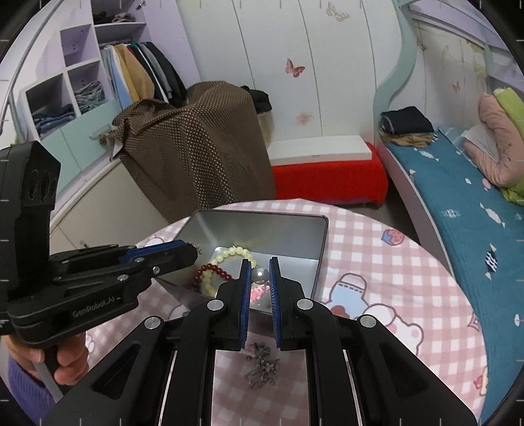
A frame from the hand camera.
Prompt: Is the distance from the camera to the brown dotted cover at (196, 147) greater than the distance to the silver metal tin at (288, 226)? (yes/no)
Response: yes

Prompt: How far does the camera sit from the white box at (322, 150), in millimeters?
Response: 1125 mm

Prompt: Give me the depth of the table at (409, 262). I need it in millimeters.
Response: 176 mm

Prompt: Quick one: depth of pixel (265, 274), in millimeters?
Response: 130 mm

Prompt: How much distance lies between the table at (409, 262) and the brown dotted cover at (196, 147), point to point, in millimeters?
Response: 685 mm

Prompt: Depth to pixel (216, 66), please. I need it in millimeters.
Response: 1075 mm

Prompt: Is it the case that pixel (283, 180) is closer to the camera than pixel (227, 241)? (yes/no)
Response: no

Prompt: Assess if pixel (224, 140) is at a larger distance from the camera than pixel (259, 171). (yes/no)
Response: no

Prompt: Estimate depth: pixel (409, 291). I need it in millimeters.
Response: 154 mm

